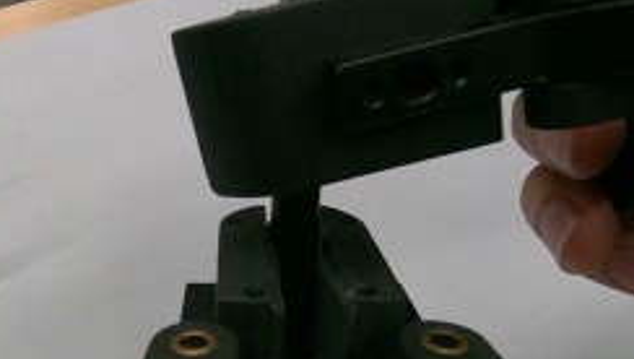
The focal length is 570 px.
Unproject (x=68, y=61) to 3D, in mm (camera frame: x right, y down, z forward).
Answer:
(-173, -83, 378)

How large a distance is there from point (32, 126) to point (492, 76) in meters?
0.31

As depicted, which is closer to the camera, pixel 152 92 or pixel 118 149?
pixel 118 149

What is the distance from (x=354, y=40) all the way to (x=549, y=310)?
8.98 inches

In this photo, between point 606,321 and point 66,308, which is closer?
point 66,308

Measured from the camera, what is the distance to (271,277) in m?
0.08

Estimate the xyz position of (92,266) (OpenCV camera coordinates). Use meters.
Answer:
(-0.103, 0.040, 0.244)

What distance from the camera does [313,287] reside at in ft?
0.29

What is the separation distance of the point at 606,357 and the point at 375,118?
22.2cm

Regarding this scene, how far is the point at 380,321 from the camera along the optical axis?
7.5 centimetres

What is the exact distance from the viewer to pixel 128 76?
14.64 inches

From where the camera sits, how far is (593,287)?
280 mm

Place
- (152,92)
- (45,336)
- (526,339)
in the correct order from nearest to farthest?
(45,336) < (526,339) < (152,92)

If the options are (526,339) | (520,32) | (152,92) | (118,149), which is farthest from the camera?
(152,92)

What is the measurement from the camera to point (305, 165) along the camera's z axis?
78 millimetres

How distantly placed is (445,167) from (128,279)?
19.0cm

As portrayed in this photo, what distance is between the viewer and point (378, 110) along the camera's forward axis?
7.5 cm

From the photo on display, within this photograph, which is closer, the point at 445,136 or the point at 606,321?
the point at 445,136

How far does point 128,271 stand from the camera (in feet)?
0.81

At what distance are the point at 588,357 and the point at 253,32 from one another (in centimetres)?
23.2

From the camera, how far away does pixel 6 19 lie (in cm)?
45.6

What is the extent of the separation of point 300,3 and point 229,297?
3.8cm

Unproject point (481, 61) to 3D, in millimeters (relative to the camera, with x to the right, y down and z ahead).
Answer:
(20, -14, 75)
